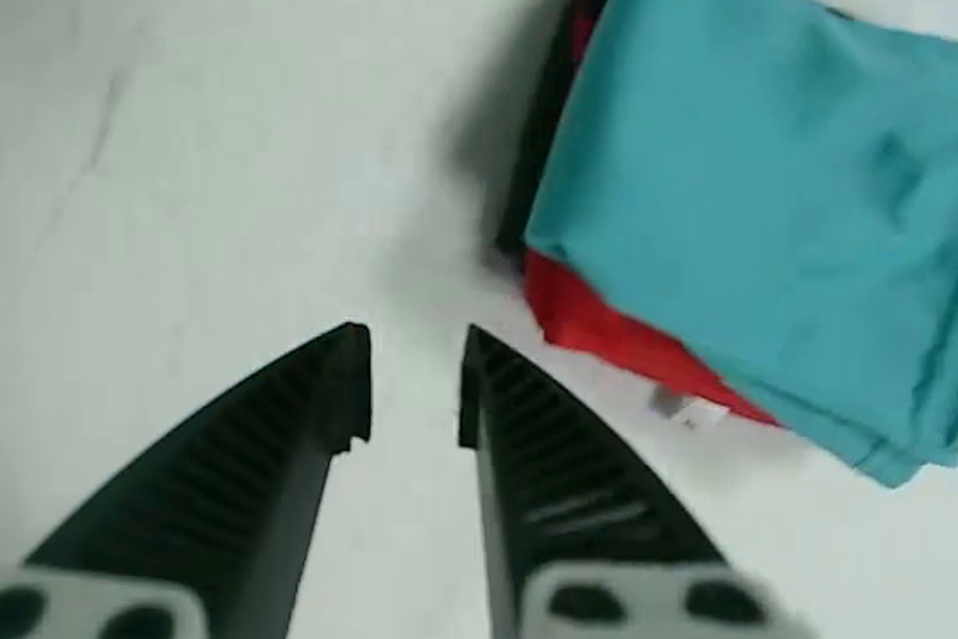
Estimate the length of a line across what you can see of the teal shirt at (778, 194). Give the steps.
True size ≈ 14.2 cm
Edges: (701, 397), (847, 14)
Size in pixels = √((847 − 701)² + (397 − 14)²) = 410 px
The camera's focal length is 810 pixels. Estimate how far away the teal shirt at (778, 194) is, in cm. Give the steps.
Distance = focal length × true size / size in pixels = 810 × 14.2 / 410 = 28.1 cm
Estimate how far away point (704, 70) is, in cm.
26.6
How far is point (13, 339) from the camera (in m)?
0.280
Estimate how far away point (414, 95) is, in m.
0.304
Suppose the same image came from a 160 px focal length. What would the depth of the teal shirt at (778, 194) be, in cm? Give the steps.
Distance = focal length × true size / size in pixels = 160 × 14.2 / 410 = 5.5 cm
